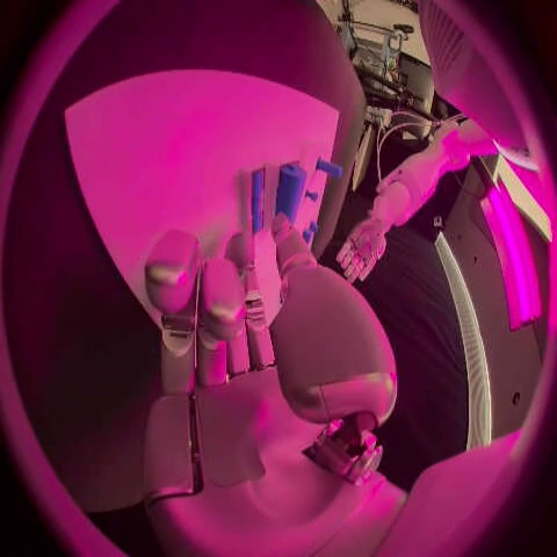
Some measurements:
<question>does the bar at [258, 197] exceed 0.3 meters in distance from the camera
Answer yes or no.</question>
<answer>No</answer>
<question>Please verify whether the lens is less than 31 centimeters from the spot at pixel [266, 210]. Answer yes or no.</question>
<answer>Yes</answer>
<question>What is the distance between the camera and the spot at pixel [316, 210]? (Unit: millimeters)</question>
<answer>345 millimeters</answer>
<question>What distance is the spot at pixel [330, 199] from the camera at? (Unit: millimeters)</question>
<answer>445 millimeters</answer>
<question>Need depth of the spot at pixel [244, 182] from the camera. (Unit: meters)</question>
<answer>0.132 meters</answer>
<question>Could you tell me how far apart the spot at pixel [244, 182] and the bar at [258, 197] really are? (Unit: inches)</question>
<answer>0.7 inches</answer>
